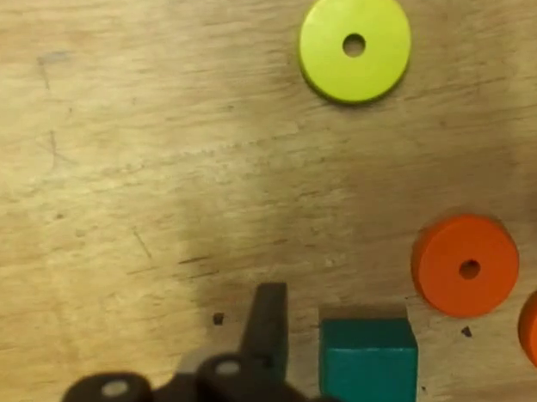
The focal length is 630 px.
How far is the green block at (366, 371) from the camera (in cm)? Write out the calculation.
True size ≈ 3.3 cm
Endpoints: (318, 371), (417, 371)
Size in the image = 417 - 318 = 99 px
Distance = focal length × true size / size in the image = 630 × 3.3 / 99 = 21.0 cm
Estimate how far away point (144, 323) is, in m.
0.228
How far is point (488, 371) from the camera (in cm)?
24.1
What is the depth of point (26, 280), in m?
0.222
